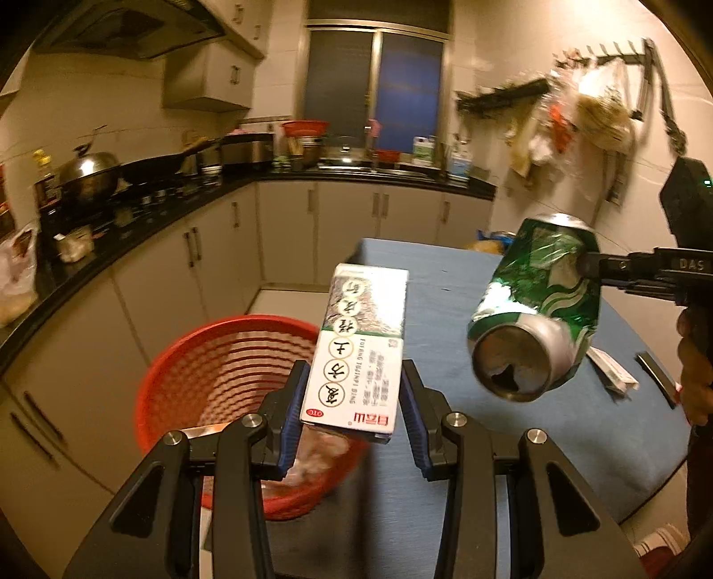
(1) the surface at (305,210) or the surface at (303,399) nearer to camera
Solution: surface at (303,399)
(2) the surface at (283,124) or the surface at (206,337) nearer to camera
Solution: surface at (206,337)
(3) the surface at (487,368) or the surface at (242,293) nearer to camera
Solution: surface at (487,368)
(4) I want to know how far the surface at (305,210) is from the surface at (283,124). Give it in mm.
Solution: 694
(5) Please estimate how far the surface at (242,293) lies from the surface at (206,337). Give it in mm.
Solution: 1233
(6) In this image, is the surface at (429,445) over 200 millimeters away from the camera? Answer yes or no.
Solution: No
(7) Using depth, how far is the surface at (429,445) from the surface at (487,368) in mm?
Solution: 99
